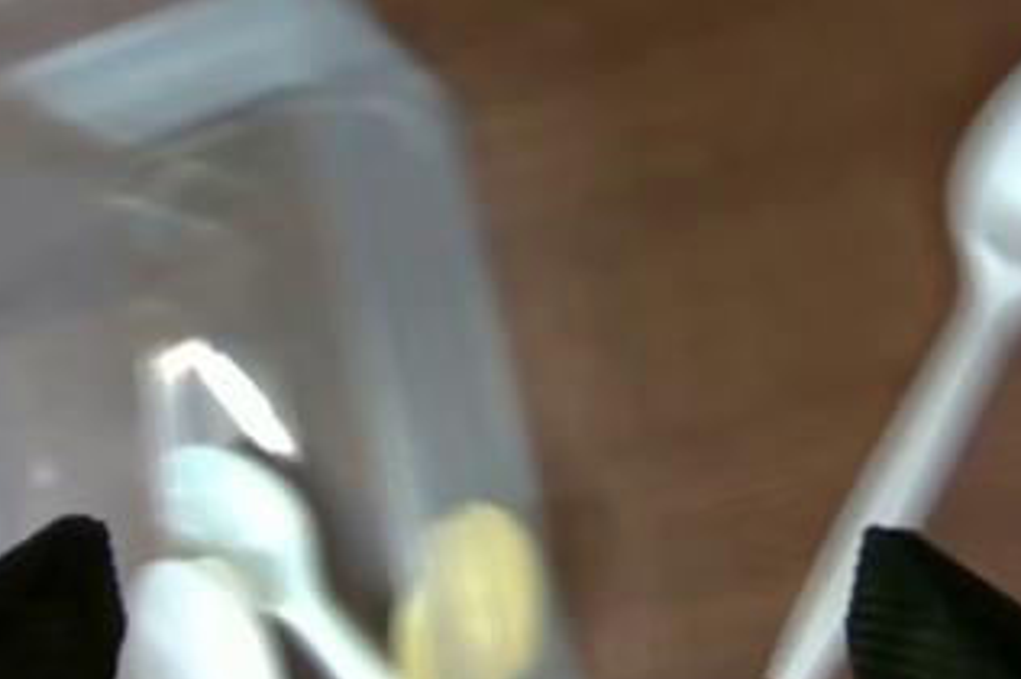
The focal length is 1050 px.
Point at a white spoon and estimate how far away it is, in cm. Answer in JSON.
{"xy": [237, 512], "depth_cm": 28.7}
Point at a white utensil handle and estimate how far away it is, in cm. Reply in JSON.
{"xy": [919, 451], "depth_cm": 24.6}
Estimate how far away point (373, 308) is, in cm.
29.8
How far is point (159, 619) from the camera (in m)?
0.283
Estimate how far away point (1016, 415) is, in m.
0.241
